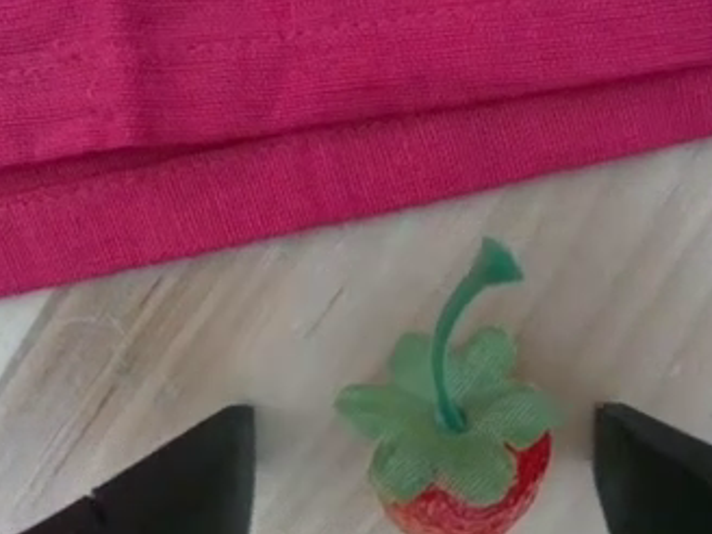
### Would the red cloth at (320, 53) be more than 20 centimetres from the camera in this shot? Answer in JSON.
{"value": false}

### Looking at this photo, what's the depth of the surface at (415, 100) (cm)? Answer in JSON.
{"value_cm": 10}

### Estimate the camera's range to the strawberry at (459, 474). In cm, please. Answer in JSON.
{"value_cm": 9}

### Find the depth of the surface at (68, 46). In cm, please. Answer in JSON.
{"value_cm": 10}

### Is the surface at (318, 51) more than 20 centimetres from where the picture was taken? Answer in JSON.
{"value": false}

### Range to the surface at (255, 302) (cm)? Answer in JSON.
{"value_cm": 10}

### How much distance separates the camera from the surface at (515, 467) (cm)? Answer in JSON.
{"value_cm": 9}

